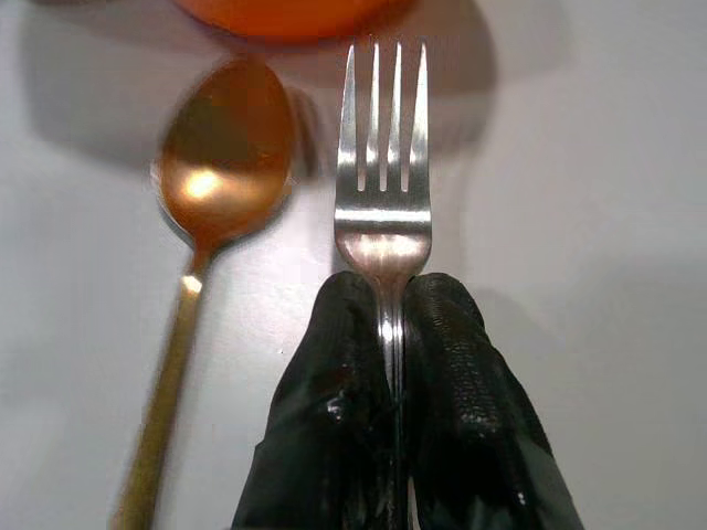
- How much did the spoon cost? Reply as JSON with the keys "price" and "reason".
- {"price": null, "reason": "The photo doesn't show what the spoon cost, so I can't tell."}
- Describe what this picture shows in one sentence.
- Two black gripper fingers hold a silver fork above a pale surface, with a gold-coloured spoon to its left and part of an orange object at the top edge.
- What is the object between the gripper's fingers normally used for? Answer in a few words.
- Picking up and eating food
- Could you estimate how far the fork at (383, 226) is from the camera? Roughly is fine.
- about 106 millimeters
- The point at (412, 509) — depth? Roughly is fine.
- about 73 millimeters
- What's the camera depth reading for the point at (497, 146)? Roughly is fine.
- about 134 millimeters
- If I'm looking through this camera, how far away is the point at (189, 424)? Roughly is fine.
- about 100 millimeters
